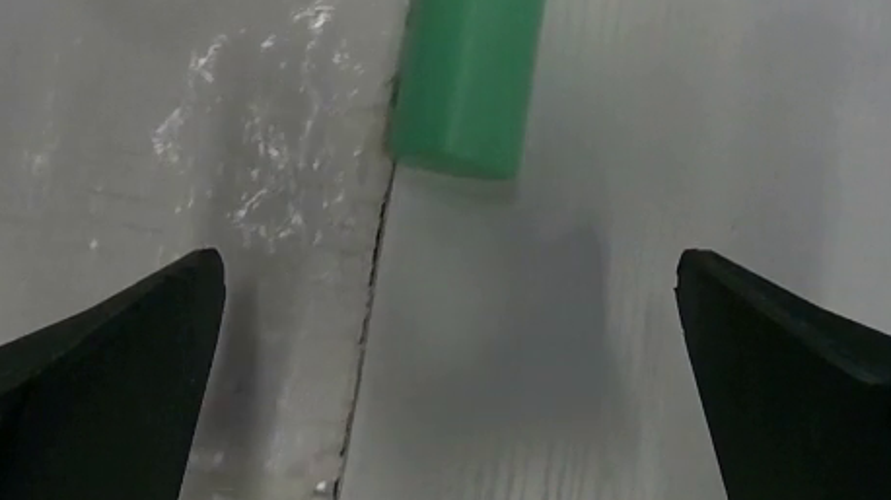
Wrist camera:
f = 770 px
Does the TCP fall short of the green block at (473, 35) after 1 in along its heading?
Yes.
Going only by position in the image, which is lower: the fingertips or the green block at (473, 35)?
The fingertips.
